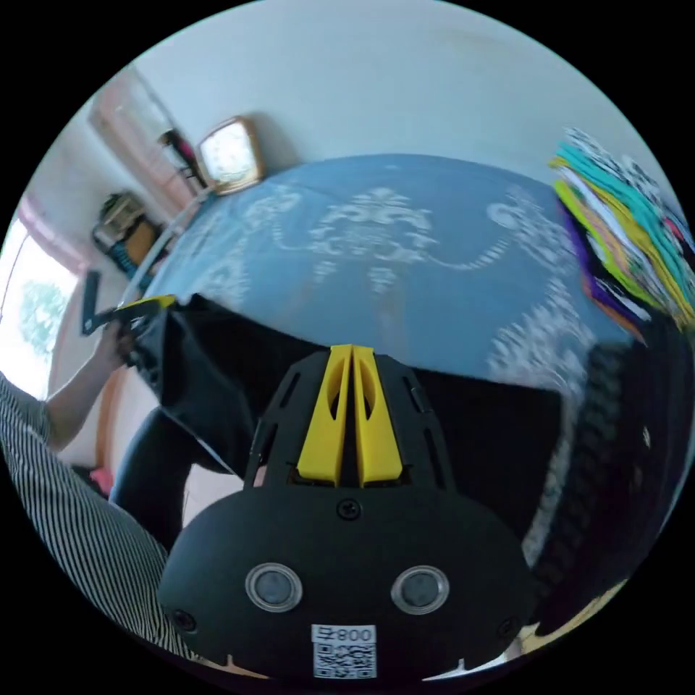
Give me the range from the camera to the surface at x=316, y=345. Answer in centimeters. 43.9
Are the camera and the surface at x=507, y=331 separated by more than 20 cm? yes
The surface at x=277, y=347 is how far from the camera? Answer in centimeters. 47.6
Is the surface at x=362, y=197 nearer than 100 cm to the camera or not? yes
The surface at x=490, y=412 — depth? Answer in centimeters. 31.7
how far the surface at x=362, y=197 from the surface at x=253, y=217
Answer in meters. 0.540
